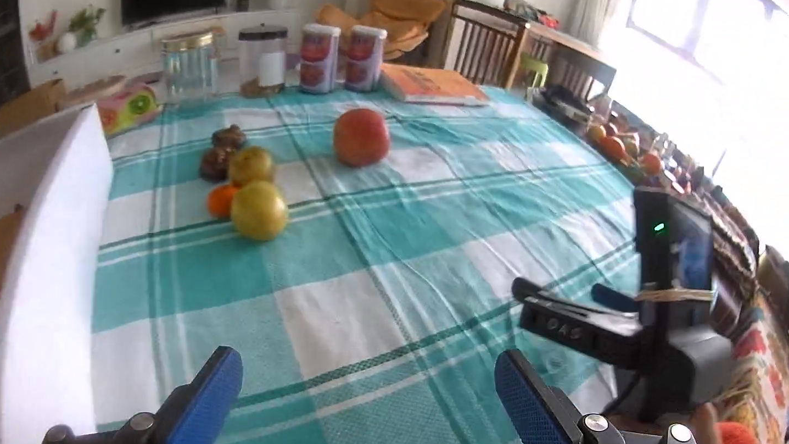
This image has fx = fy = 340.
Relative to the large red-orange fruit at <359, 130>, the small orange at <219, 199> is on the left in the image.
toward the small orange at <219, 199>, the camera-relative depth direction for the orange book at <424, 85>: closer
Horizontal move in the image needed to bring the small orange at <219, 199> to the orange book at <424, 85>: right.
